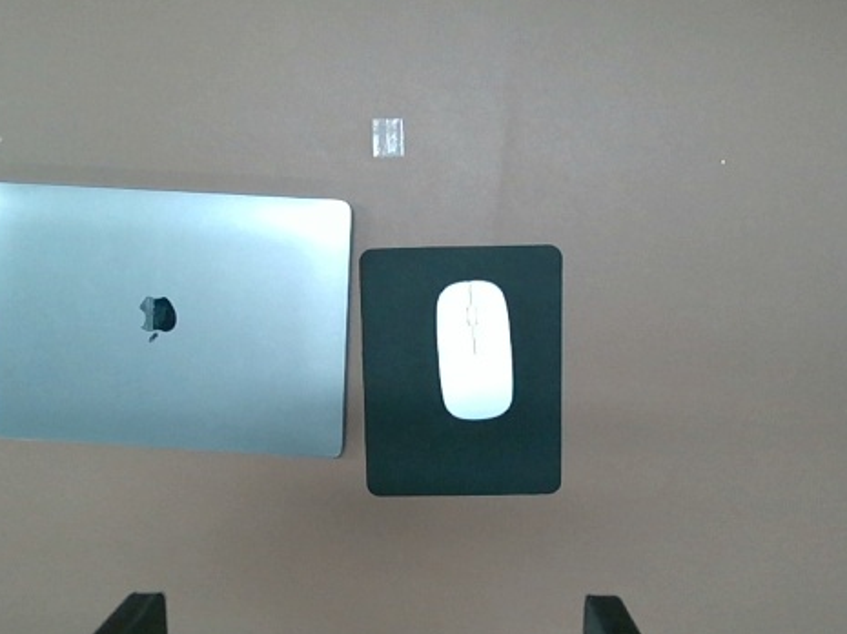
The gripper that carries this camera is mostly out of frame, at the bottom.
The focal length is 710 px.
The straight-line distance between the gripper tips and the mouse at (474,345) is 16.5 inches.
